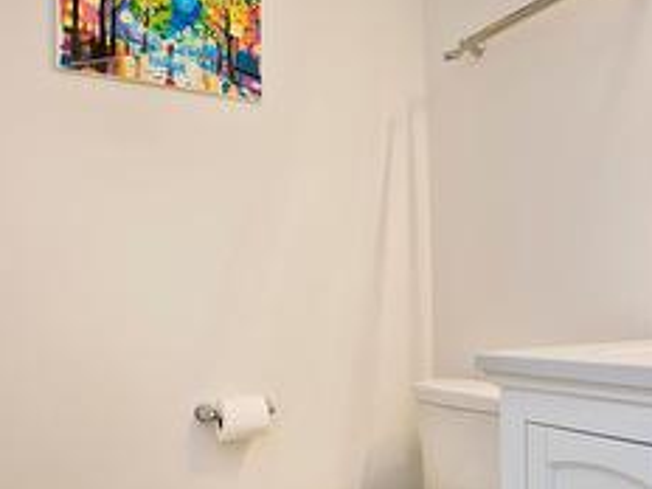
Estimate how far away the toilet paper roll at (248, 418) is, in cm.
175.9
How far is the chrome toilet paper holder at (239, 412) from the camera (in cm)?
176.8
